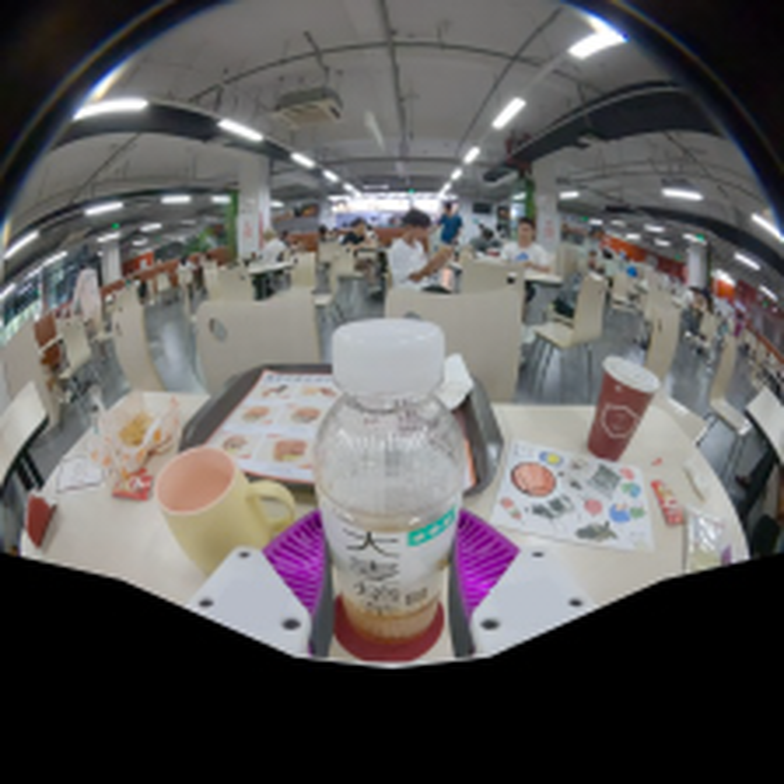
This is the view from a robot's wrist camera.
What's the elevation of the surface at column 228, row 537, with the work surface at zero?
approximately 5.1 cm
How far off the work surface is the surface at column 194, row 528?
approximately 7.3 cm
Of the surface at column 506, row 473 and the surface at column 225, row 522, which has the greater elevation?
the surface at column 225, row 522
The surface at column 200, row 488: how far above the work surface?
approximately 4.7 cm
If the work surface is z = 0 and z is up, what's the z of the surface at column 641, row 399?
approximately 10.7 cm
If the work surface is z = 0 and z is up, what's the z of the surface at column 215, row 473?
approximately 6.1 cm
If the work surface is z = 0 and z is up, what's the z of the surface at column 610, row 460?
approximately 0.0 cm
